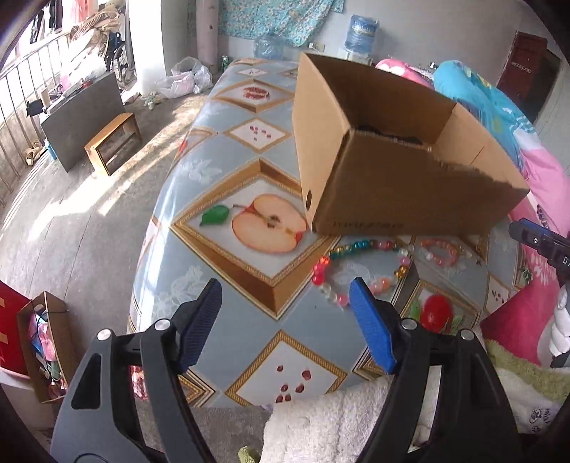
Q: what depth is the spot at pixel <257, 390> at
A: 12.6 cm.
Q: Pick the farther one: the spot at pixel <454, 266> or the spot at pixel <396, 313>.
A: The spot at pixel <454, 266>.
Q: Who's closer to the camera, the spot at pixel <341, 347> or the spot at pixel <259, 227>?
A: The spot at pixel <341, 347>.
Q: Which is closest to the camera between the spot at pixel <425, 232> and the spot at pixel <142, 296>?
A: The spot at pixel <142, 296>.
